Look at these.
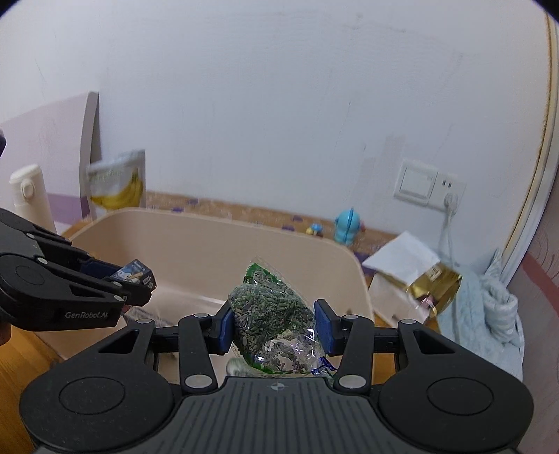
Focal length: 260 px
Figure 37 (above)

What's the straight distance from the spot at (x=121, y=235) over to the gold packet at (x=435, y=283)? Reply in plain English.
Straight-line distance, the spot at (x=121, y=235) to the gold packet at (x=435, y=283): 0.428 meters.
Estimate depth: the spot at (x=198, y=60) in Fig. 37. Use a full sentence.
The distance between the lens and the spot at (x=198, y=60) in Fig. 37 is 0.449 meters.
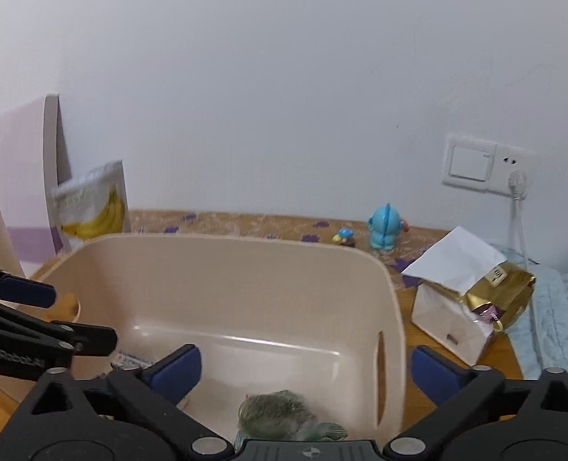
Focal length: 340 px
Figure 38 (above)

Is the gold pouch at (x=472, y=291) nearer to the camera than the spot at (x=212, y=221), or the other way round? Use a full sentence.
Looking at the spot at (x=212, y=221) and the gold pouch at (x=472, y=291), what sits nearer the lens is the gold pouch at (x=472, y=291).
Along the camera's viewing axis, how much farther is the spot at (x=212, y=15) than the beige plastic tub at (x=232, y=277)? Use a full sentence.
The difference in camera distance, the spot at (x=212, y=15) minus the beige plastic tub at (x=232, y=277), is 0.167 meters.
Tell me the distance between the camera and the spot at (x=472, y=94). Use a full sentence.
From the viewpoint of this photo, the spot at (x=472, y=94) is 0.459 meters away.
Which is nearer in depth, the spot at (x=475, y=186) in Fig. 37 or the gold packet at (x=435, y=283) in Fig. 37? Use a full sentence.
From the camera's viewpoint, the closer of the spot at (x=475, y=186) in Fig. 37 and the gold packet at (x=435, y=283) in Fig. 37 is the gold packet at (x=435, y=283) in Fig. 37.
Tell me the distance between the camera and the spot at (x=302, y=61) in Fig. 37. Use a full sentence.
The camera is separated from the spot at (x=302, y=61) in Fig. 37 by 0.428 meters.
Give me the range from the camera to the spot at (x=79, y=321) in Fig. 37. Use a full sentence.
The spot at (x=79, y=321) in Fig. 37 lies at roughly 0.108 meters from the camera.
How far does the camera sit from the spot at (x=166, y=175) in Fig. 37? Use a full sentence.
The distance between the lens and the spot at (x=166, y=175) in Fig. 37 is 0.609 meters.
